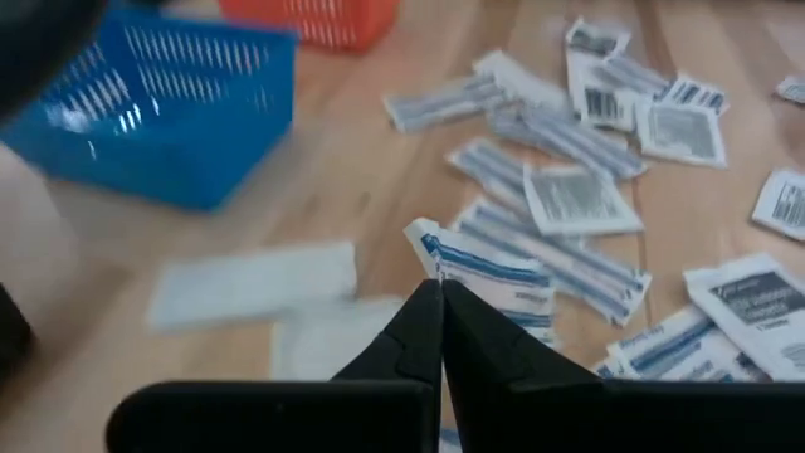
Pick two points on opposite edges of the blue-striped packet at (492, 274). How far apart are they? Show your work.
Physical size ≈ 7.8 cm
Edges: (408, 226), (552, 309)
Apparent size = √((552 − 408)² + (309 − 226)²) = 166 px
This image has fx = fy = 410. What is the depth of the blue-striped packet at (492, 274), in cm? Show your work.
Distance = focal length × physical size / apparent size = 410 × 7.8 / 166 = 19.3 cm
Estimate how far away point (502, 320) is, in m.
0.080
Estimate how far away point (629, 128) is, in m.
0.260
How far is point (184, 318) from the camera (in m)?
0.172
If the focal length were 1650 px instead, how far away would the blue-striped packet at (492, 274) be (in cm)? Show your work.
Distance = focal length × physical size / apparent size = 1650 × 7.8 / 166 = 77.5 cm
